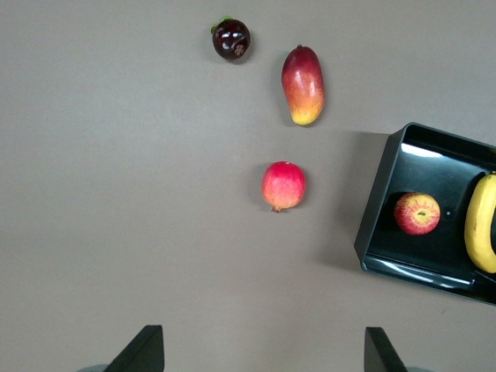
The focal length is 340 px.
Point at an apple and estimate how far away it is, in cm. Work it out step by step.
Pixel: (417, 214)
Edge pixels: (394, 213), (439, 213)
Size in pixels = 439 - 394 = 45 px
Real size ≈ 7.5 cm
Depth = focal length × real size / size in pixels = 340 × 7.5 / 45 = 56.7 cm
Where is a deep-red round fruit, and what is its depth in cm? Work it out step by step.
Pixel: (284, 186)
Edge pixels: (283, 161), (283, 209)
Size in pixels = 209 - 161 = 48 px
Real size ≈ 7.9 cm
Depth = focal length × real size / size in pixels = 340 × 7.9 / 48 = 56.0 cm
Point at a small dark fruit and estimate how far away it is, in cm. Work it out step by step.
Pixel: (231, 40)
Edge pixels: (217, 53), (244, 25)
Size in pixels = √((244 - 217)² + (53 - 25)²) = 39 px
Real size ≈ 6.1 cm
Depth = focal length × real size / size in pixels = 340 × 6.1 / 39 = 53.2 cm
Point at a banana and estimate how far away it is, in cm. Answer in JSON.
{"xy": [483, 221], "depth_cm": 60.4}
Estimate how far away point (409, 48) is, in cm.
58.9
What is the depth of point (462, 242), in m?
0.652
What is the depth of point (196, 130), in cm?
60.7
